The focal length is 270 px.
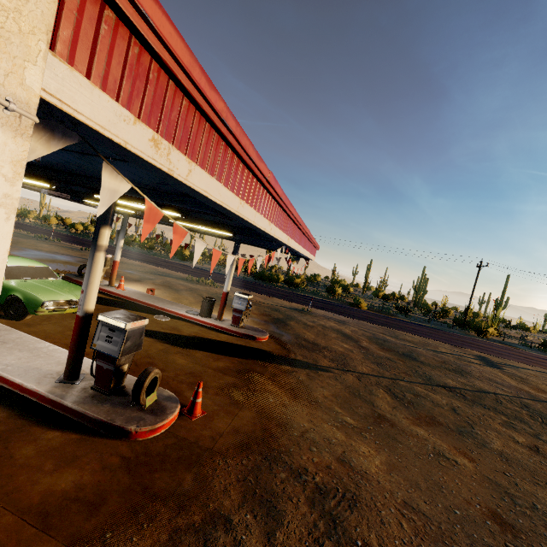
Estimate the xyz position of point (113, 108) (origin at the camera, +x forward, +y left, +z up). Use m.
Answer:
(1.50, 0.88, 0.90)

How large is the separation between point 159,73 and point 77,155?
108 inches

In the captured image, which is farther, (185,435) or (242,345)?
(242,345)

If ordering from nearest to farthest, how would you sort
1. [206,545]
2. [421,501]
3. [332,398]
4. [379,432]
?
[206,545], [421,501], [379,432], [332,398]

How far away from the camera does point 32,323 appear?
815cm

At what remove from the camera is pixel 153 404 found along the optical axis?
5438 millimetres

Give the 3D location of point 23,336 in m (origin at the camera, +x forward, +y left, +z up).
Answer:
(6.86, 6.27, -1.58)

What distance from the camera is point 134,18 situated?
1.43 meters

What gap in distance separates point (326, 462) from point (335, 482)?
46 cm

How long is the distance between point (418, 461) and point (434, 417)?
287 centimetres

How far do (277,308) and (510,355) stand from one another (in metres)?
18.1

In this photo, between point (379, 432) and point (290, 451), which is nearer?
point (290, 451)

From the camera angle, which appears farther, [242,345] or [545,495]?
[242,345]

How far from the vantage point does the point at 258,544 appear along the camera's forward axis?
3467 millimetres

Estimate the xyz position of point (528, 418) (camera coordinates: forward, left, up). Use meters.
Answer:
(9.65, -9.00, -5.11)

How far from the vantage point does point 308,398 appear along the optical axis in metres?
7.77

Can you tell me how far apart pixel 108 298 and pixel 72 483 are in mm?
10325

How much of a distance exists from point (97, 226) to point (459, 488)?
8.81 m

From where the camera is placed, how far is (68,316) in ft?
30.7

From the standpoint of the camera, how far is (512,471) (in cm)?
642

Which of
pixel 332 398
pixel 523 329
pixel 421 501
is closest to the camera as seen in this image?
pixel 421 501

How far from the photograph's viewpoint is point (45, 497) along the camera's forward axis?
3428mm

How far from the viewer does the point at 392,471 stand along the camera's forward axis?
5520 mm
